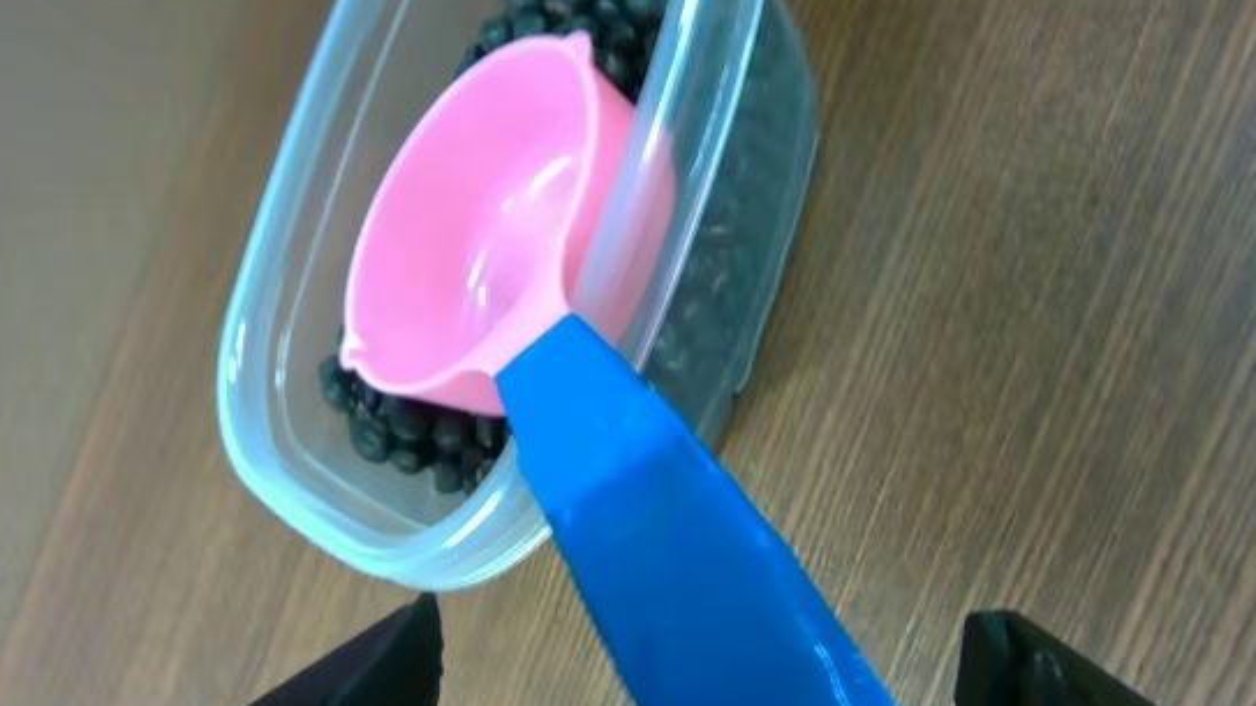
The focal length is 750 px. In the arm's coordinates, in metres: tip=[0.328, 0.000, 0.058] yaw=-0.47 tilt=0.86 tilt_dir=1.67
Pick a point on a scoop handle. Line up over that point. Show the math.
Scoop handle: pixel (671, 531)
Where the gripper would land: (710, 644)
Gap right in the picture: about 0.004 m
Gap up in the picture: about 0.013 m
Picture right, in the arm's axes = (cos(yaw), sin(yaw)) = (cos(-0.47), sin(-0.47)) = (0.892, -0.453)
Picture up, in the arm's axes = (-sin(yaw), cos(yaw)) = (0.453, 0.892)
Move = gap right * picture right + gap up * picture up = 0.004 * (0.892, -0.453) + 0.013 * (0.453, 0.892) = (0.009, 0.010) m
Target = tip + move = (0.328, 0.000) + (0.009, 0.010) = (0.337, 0.010) m
Distance to move = sqrt(0.009^2 + 0.010^2) = 0.013 m
Lined up already (within 0.02 m)? 0.013 < 0.02, so yes
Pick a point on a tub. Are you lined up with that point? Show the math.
Tub: pixel (267, 454)
Where the gripper would land: (710, 644)
Gap right in the picture: about -0.112 m
Gap up in the picture: about 0.031 m
Picture right, in the arm's axes = (cos(yaw), sin(yaw)) = (cos(-0.47), sin(-0.47)) = (0.892, -0.453)
Picture up, in the arm's axes = (-sin(yaw), cos(yaw)) = (0.453, 0.892)
Move = gap right * picture right + gap up * picture up = -0.112 * (0.892, -0.453) + 0.031 * (0.453, 0.892) = (-0.086, 0.078) m
Target = tip + move = (0.328, 0.000) + (-0.086, 0.078) = (0.242, 0.078) m
Distance to move = sqrt((-0.086)^2 + 0.078^2) = 0.116 m
Lined up (within 0.02 m)? 0.116 >= 0.02, so no
